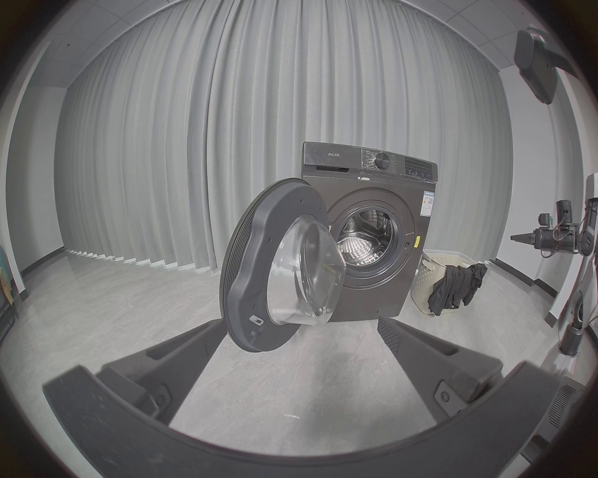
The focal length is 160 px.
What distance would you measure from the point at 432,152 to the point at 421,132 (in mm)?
202

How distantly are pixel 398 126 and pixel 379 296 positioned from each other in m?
1.18

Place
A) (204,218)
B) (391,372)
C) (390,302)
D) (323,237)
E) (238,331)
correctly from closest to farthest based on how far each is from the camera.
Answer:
1. (238,331)
2. (323,237)
3. (391,372)
4. (390,302)
5. (204,218)

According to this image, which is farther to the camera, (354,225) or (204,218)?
(204,218)

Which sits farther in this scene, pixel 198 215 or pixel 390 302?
pixel 198 215

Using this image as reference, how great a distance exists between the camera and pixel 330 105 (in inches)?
34.73

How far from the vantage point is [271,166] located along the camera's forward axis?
1.04m

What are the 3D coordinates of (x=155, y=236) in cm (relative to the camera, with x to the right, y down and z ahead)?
(-125.8, -2.3, 114.3)

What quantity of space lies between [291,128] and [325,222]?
31.25 inches

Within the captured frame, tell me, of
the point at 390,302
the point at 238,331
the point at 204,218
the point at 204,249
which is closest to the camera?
the point at 238,331

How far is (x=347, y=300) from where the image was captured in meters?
0.74

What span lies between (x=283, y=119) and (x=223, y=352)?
1.37 m

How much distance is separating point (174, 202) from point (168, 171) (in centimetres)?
24.4

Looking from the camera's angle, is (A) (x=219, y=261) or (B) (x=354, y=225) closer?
(B) (x=354, y=225)

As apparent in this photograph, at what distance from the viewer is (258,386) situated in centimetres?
46.8

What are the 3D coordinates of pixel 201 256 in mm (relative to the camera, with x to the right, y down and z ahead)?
(-789, 145, 1192)

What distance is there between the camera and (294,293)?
0.31 metres

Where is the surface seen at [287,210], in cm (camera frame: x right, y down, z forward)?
(-2.1, -5.6, 31.3)

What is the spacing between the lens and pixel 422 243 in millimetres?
644

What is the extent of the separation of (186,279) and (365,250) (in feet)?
4.23

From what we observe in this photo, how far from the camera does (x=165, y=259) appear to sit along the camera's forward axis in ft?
3.91

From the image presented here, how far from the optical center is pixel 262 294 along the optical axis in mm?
287

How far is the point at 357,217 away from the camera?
88.2 centimetres
